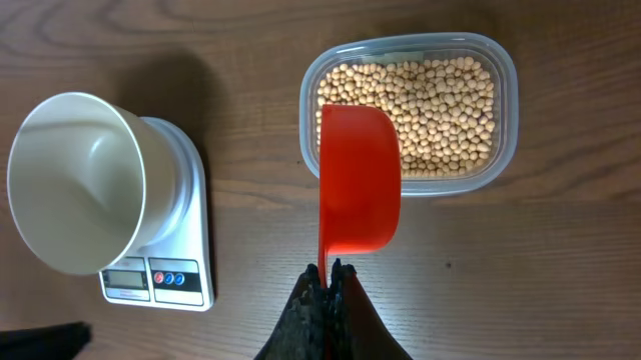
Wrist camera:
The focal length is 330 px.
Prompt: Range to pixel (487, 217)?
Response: 296 mm.

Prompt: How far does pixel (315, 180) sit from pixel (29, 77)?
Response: 431 mm.

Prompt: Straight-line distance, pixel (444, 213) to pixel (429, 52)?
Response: 146 mm.

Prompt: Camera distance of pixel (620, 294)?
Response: 270 mm.

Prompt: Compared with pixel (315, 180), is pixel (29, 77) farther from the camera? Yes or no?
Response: Yes.

